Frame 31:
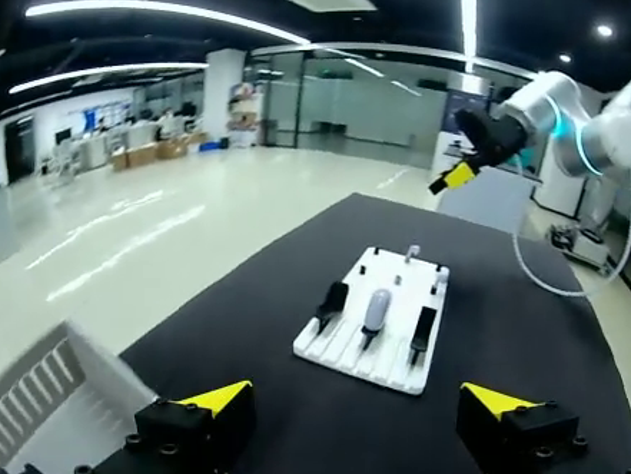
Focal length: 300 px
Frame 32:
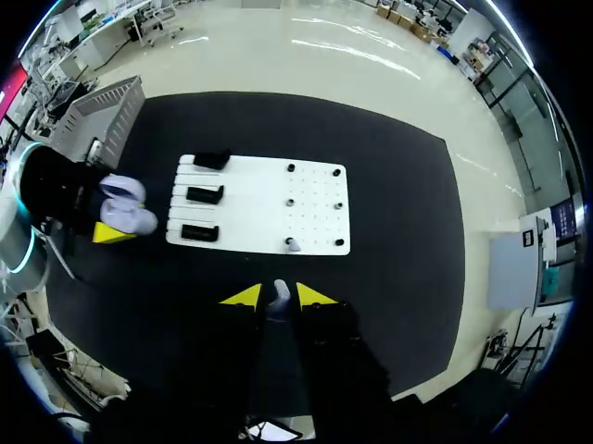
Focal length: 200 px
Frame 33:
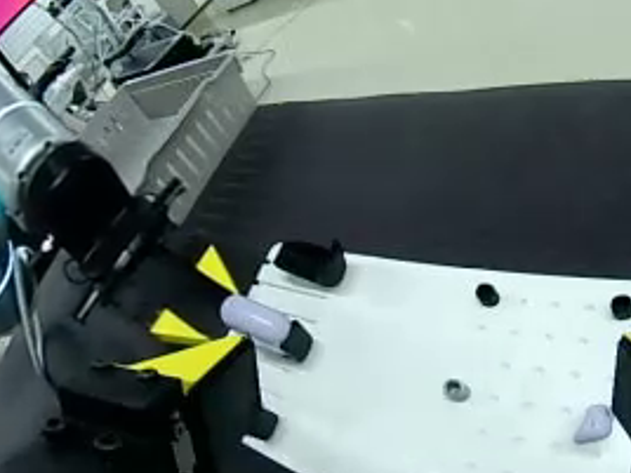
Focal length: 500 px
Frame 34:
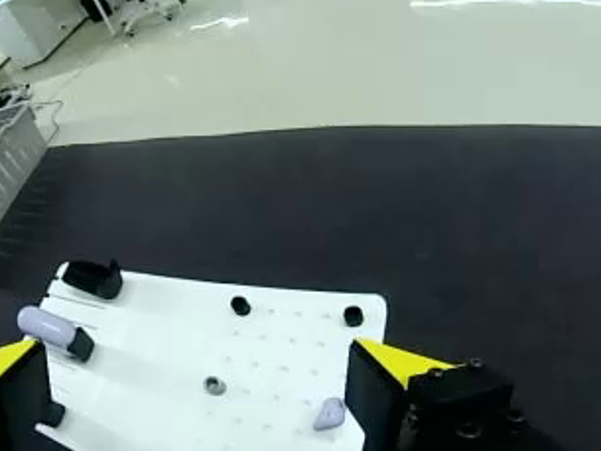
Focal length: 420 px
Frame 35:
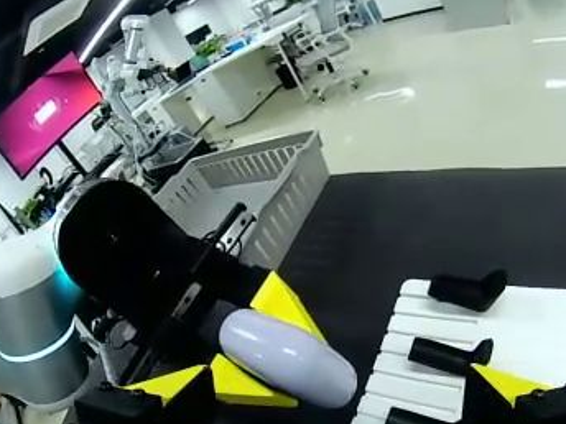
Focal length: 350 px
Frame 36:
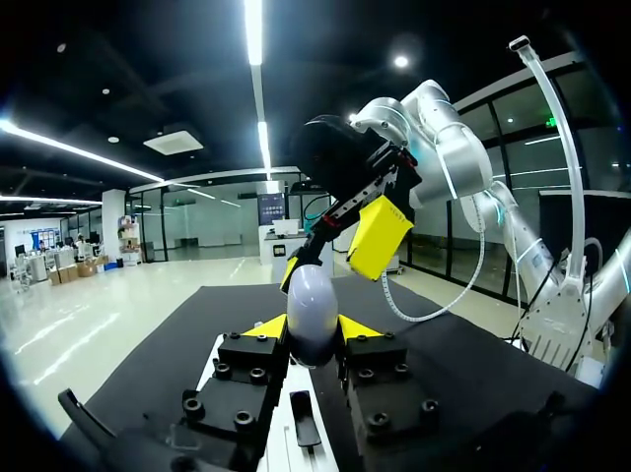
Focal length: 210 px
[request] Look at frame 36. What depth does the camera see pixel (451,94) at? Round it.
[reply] about 194cm
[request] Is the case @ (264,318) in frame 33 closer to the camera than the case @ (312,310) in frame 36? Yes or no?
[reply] no
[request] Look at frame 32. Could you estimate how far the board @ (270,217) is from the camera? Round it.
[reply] about 30cm
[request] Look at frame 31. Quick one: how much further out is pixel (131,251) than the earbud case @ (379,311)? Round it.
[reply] about 184cm
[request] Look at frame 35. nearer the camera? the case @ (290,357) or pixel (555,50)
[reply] the case @ (290,357)
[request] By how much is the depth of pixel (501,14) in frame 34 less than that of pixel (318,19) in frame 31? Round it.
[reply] 208cm
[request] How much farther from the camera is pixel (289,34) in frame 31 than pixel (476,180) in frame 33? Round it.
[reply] 404cm
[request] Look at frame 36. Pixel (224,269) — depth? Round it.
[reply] about 365cm
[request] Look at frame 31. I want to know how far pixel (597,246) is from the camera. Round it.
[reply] about 191cm
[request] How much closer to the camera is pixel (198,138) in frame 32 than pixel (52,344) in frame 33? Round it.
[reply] 25cm
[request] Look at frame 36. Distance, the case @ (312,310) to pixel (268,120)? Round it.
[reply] about 352cm
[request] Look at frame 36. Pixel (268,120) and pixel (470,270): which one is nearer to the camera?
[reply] pixel (470,270)
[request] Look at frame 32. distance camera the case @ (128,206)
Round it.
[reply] about 12cm
